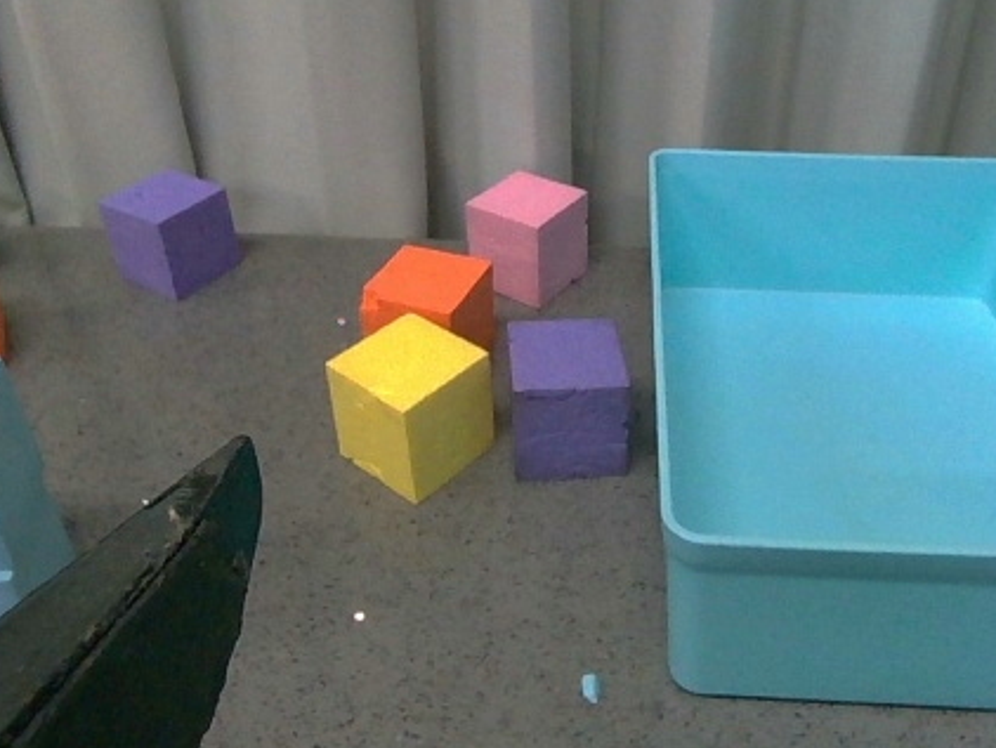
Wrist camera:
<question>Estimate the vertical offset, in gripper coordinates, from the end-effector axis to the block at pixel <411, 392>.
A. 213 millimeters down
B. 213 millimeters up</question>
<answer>A</answer>
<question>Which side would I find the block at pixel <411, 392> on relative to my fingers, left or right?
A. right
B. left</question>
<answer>B</answer>
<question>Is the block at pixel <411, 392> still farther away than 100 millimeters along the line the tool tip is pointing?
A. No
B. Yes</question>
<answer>B</answer>
